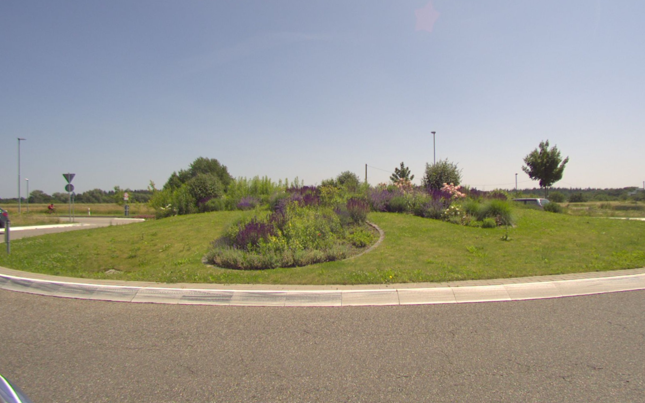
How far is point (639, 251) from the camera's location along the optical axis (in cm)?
779

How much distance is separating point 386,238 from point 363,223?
5.17ft

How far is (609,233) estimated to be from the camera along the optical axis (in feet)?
33.9

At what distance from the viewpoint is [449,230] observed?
1016cm

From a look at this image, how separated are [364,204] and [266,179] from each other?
9.33 metres

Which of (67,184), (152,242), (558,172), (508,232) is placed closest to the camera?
(508,232)

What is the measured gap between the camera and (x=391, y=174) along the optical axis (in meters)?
44.2

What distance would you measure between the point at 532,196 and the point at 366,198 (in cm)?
5277

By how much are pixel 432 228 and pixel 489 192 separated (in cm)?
1029

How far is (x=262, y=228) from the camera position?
8.32m

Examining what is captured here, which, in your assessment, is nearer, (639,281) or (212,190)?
(639,281)

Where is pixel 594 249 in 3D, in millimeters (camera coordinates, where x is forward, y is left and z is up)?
(8237, -5680, -981)

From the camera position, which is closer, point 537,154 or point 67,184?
point 67,184

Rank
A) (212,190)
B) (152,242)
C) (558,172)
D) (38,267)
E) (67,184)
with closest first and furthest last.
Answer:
(38,267) < (152,242) < (212,190) < (67,184) < (558,172)

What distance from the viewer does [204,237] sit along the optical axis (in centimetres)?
1109

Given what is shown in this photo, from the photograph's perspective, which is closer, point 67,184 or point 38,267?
point 38,267

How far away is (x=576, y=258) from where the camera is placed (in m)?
7.29

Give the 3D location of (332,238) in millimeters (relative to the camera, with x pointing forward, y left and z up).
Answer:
(8673, -214, -767)

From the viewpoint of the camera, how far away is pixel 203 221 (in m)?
13.8

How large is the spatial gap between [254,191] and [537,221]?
12.6 meters

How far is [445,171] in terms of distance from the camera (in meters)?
16.8

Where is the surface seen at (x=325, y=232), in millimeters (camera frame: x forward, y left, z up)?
(9052, -71, -664)

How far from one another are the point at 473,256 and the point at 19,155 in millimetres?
48119
